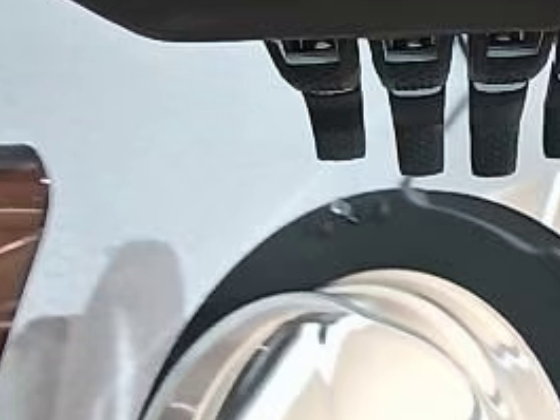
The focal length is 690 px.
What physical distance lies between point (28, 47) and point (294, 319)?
0.498m

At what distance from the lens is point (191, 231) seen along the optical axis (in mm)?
842

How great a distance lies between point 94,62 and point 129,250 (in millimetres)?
206

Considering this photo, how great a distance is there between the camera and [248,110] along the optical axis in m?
0.940

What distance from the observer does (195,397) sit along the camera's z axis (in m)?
0.425

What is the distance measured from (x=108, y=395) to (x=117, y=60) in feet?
1.183

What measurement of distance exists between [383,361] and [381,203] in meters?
0.134

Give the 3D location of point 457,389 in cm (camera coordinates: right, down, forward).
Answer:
(8.8, 9.1, 33.2)

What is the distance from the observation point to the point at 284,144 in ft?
3.190

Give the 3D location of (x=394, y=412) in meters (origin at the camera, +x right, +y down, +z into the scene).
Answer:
(0.058, 0.104, 0.344)

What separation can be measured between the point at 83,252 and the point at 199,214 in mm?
146

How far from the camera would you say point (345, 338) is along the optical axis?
0.371 meters

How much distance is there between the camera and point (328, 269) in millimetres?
467

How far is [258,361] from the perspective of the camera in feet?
1.340

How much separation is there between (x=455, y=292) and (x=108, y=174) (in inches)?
19.46

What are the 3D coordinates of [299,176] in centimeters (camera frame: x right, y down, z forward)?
(2.9, -4.7, 97.9)

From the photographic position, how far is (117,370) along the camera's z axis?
29.42 inches

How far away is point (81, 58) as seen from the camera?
0.797 m
